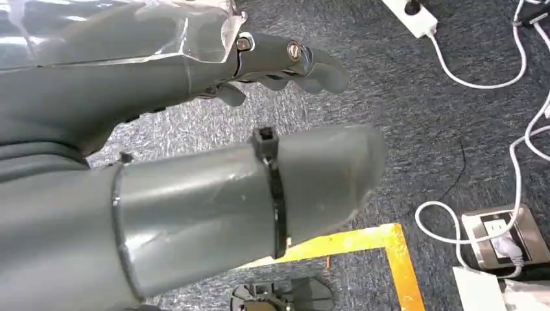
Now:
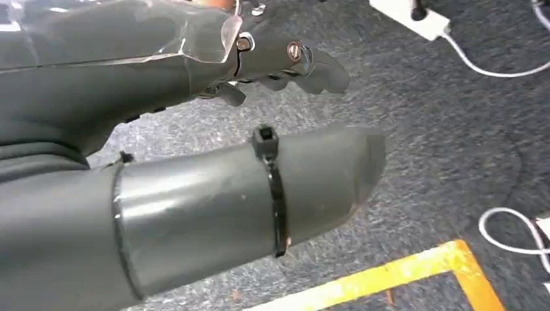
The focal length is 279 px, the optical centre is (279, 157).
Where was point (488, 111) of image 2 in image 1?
[449, 115]
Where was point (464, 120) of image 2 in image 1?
[426, 119]
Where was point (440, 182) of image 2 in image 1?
[393, 171]
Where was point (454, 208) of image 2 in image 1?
[399, 196]
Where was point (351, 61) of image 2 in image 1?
[340, 41]
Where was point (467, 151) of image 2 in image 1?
[422, 148]
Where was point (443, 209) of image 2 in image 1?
[390, 195]
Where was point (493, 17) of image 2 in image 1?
[477, 27]
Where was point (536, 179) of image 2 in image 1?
[470, 182]
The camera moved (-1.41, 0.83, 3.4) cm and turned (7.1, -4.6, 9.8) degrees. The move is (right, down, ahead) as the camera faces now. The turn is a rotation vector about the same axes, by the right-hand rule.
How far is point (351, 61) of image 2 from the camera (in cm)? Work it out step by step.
In image 1: (340, 41)
Lens distortion: small
Corrected for the turn = (340, 41) rotated by (-7.1, 4.6, -9.8) degrees = (343, 68)
Disparity in x = 343 − 351 = -8 px, too small to triangulate
Depth by eye ≈ 76.3 cm
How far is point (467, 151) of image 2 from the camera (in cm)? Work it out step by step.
In image 1: (422, 148)
Lens distortion: small
Corrected for the turn = (422, 148) rotated by (-7.1, 4.6, -9.8) degrees = (450, 156)
Disparity in x = 450 − 467 = -17 px
Pixels from centre = 450 − 279 = 171 px
Depth = (focal length × move right − pixels from centre × move ahead) / disparity = (279 × (-1.41) − 171 × 3.4) / (-17) = (-393.39 − 581.4) / (-17) = -974.79 / (-17) = 57.3 cm
